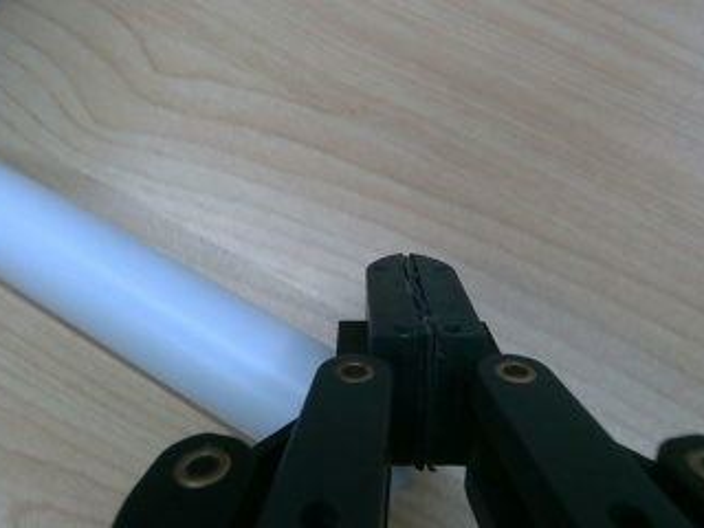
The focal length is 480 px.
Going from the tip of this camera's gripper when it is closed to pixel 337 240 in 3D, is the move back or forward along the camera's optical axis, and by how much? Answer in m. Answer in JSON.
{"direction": "forward", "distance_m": 0.022}

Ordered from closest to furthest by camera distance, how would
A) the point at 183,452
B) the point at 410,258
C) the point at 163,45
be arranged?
the point at 183,452, the point at 410,258, the point at 163,45

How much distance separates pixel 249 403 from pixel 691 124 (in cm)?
15.3

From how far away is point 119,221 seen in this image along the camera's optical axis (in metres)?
0.14

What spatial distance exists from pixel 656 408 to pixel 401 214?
8.2 centimetres

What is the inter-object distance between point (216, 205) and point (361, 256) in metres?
0.04

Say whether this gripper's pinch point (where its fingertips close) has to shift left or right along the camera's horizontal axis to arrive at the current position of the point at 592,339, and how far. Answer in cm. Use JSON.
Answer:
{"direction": "right", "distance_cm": 5.1}

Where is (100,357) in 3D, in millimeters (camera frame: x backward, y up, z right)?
(-124, -24, -65)

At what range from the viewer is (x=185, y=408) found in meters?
0.12

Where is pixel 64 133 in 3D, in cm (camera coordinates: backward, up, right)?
(-14.9, 4.0, -8.8)

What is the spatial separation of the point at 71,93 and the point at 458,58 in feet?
0.41

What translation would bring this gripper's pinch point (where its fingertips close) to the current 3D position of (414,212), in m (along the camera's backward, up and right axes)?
(-0.024, 0.021, 0.006)

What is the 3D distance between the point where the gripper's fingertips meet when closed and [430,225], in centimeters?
3.0

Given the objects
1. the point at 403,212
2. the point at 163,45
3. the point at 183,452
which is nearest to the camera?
the point at 183,452

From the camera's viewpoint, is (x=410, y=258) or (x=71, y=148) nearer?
(x=410, y=258)

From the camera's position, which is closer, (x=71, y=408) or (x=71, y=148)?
(x=71, y=408)

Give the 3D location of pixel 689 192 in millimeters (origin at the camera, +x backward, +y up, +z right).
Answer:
(-136, 21, 99)

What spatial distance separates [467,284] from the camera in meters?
0.13

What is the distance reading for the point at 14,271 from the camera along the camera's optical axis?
13.1 centimetres

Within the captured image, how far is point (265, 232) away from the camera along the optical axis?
0.14m

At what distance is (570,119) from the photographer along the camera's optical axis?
0.480 ft

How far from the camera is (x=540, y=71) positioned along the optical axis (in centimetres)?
15.3

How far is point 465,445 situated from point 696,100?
0.14 m

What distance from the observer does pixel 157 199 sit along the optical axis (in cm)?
14.0

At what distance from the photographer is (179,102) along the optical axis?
0.499ft
